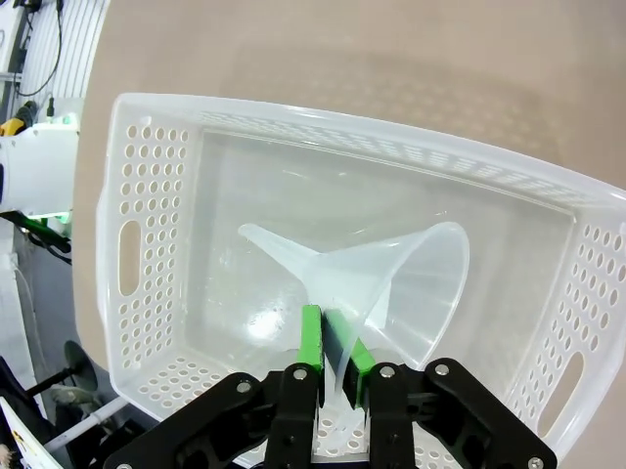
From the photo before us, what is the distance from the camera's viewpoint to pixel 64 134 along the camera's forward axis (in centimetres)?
42.7

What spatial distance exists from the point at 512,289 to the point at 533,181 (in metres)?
0.086

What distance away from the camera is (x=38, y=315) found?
2010mm

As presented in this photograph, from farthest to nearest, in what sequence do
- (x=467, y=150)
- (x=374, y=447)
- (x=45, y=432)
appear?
(x=45, y=432)
(x=467, y=150)
(x=374, y=447)

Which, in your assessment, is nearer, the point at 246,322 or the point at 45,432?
the point at 246,322

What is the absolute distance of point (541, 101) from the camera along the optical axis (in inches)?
6.57

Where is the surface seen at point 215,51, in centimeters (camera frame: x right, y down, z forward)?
(-7.3, -13.8, 23.0)

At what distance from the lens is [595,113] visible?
15.5cm

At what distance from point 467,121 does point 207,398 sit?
18.9cm

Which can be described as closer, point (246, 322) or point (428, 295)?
point (428, 295)

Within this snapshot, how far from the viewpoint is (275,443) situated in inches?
2.92

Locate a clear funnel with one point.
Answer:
(391, 282)

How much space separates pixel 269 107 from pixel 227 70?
0.112m

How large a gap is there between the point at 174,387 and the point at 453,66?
295mm

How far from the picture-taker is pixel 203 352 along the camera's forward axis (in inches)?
11.02

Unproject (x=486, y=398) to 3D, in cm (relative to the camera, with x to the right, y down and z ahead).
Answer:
(5.1, 4.7, 8.9)

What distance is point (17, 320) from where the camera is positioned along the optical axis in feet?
6.676

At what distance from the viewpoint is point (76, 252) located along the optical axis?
1.054 feet
